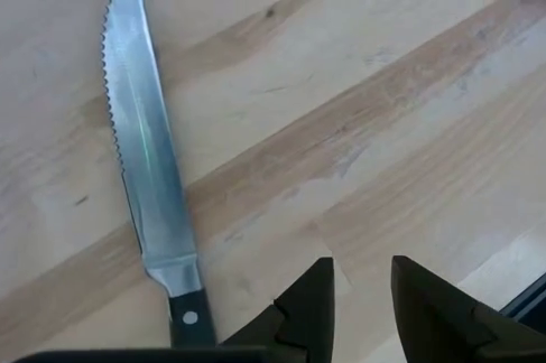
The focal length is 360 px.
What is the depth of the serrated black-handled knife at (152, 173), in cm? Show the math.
True span ≈ 2.0 cm
Edges: (124, 180), (177, 168)
Span in the image = √((177 − 124)² + (180 − 168)²) = 54 px
Depth = focal length × true span / span in the image = 360 × 2.0 / 54 = 13.3 cm
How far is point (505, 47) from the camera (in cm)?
18.7
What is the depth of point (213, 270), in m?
0.157
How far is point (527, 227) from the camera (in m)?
0.225
